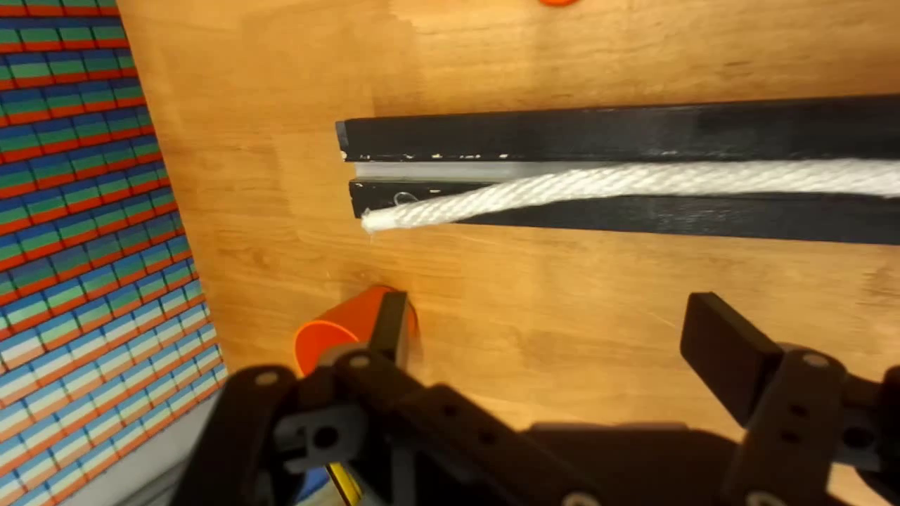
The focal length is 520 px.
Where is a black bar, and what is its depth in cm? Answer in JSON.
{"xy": [845, 127], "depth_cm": 23.7}
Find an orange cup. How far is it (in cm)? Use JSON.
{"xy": [342, 325], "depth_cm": 38.2}
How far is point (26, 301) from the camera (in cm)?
69.3
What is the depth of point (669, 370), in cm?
38.0
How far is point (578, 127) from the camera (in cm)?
28.4
